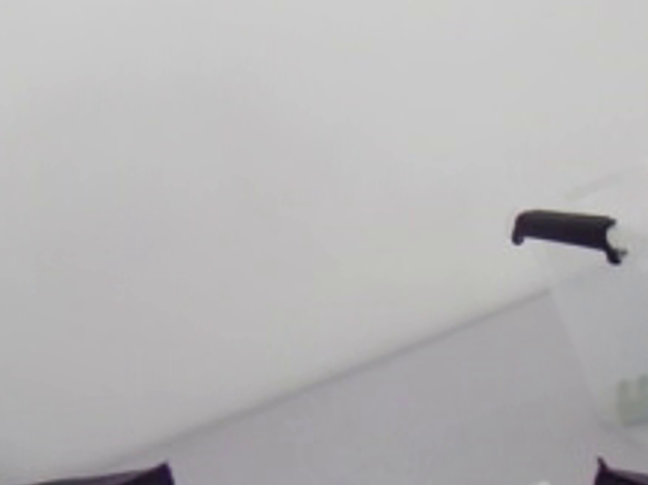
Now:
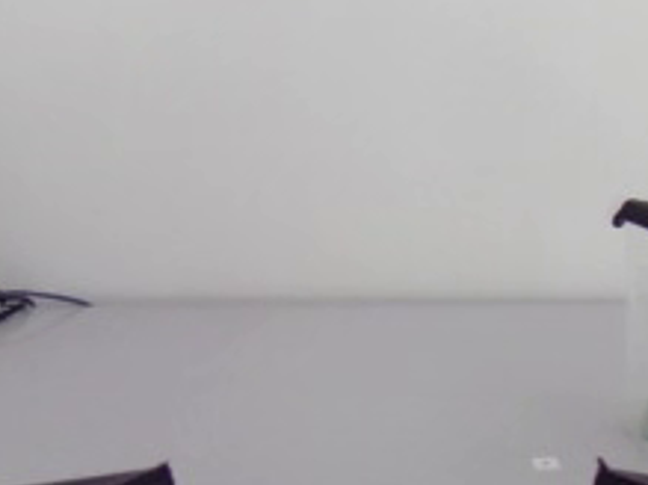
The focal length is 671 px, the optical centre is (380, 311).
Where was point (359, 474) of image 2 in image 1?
out of view
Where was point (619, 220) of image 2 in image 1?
[518, 237]
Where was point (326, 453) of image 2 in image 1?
out of view
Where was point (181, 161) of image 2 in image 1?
[105, 310]
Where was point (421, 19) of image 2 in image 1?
[273, 89]
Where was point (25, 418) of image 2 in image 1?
out of view
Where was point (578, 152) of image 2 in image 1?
[471, 155]
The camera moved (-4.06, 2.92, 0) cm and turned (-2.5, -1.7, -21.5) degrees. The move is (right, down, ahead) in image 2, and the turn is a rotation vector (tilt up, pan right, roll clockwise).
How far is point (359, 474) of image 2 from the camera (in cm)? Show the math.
In image 1: out of view, so can't triangulate
Depth ≈ 44.7 cm
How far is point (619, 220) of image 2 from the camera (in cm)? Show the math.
In image 1: (518, 237)
Lens distortion: too large to triangulate
Depth ≈ 43.1 cm
